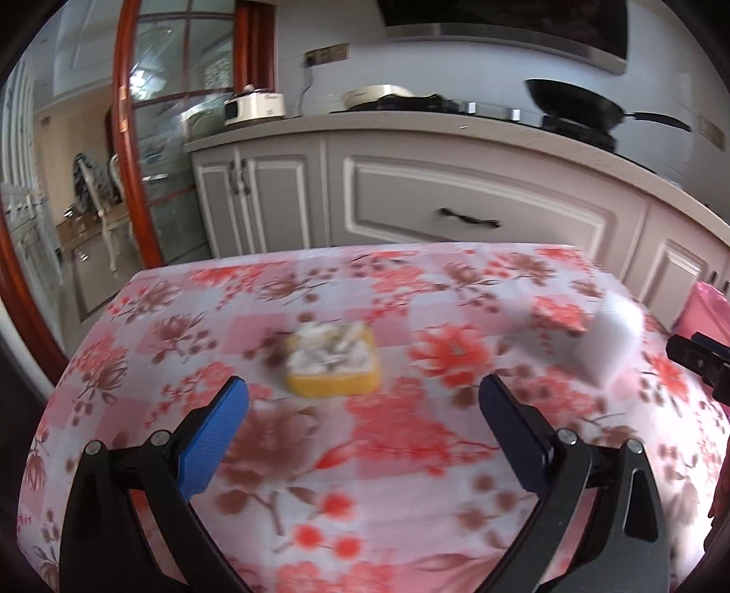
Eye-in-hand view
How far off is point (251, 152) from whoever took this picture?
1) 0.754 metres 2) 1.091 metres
1) 0.754 metres
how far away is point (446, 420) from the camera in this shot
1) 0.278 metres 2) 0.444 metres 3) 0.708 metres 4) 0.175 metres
4) 0.175 metres
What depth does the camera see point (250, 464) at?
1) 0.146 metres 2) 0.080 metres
1) 0.146 metres
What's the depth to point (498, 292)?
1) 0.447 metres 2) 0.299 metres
2) 0.299 metres
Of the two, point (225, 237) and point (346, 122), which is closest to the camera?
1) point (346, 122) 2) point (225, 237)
1) point (346, 122)
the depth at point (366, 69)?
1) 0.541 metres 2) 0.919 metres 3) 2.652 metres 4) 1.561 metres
2) 0.919 metres
